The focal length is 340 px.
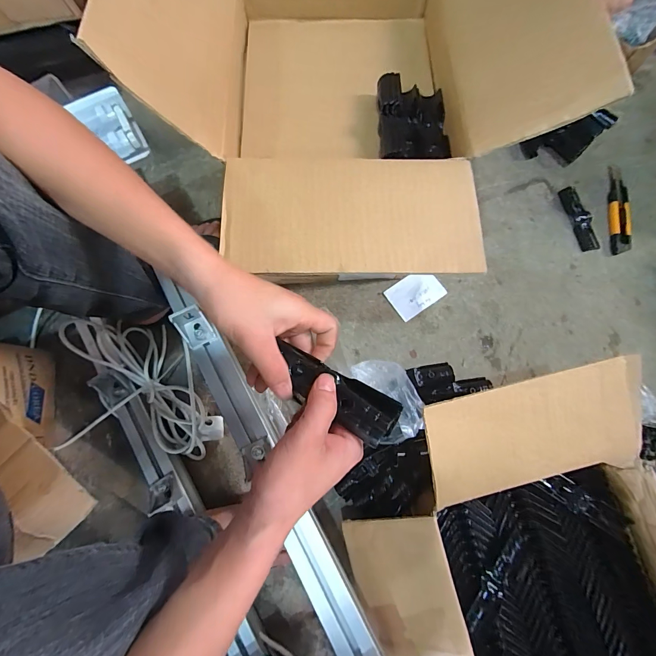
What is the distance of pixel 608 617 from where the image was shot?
0.437 metres

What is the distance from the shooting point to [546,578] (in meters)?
0.442

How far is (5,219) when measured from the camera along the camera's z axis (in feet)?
0.725

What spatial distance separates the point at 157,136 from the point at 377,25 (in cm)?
46.7

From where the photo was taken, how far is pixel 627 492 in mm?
461

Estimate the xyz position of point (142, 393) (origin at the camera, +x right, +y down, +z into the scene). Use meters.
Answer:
(-0.287, 0.101, 0.524)

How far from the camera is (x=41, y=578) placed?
212 mm

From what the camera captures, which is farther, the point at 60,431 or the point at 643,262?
the point at 643,262

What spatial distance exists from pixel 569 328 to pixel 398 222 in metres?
0.459

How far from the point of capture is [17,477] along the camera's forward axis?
16.73 inches

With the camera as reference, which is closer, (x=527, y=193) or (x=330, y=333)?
(x=330, y=333)

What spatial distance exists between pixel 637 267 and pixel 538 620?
0.605m

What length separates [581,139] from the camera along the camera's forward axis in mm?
635

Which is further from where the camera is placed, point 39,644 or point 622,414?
point 622,414

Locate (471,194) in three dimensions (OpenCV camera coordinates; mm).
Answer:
(149, -139, 353)

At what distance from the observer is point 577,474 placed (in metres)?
0.464

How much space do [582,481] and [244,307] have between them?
0.510 metres

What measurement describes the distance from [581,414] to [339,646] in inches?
14.81

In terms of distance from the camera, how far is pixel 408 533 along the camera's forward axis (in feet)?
1.344

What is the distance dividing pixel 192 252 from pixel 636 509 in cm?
63.6

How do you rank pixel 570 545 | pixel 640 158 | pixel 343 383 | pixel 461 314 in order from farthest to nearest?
pixel 640 158 > pixel 461 314 > pixel 570 545 > pixel 343 383

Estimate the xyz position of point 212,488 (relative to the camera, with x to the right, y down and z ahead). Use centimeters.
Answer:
(-18.2, 25.3, 53.5)

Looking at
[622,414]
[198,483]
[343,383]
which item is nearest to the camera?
[343,383]
